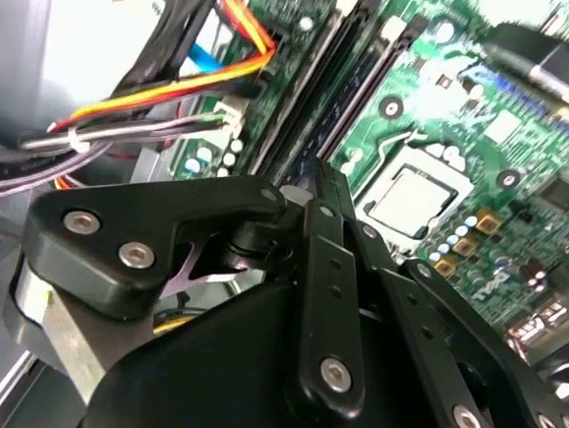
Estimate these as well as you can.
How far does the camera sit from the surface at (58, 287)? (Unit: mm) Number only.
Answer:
73
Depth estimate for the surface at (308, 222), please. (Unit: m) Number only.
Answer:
0.114
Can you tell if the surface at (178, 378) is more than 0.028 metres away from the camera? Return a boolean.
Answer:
true
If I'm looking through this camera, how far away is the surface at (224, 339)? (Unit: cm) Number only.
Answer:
7.0
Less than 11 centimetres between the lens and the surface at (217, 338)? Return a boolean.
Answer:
true
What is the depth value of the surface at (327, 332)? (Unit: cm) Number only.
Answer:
7.2
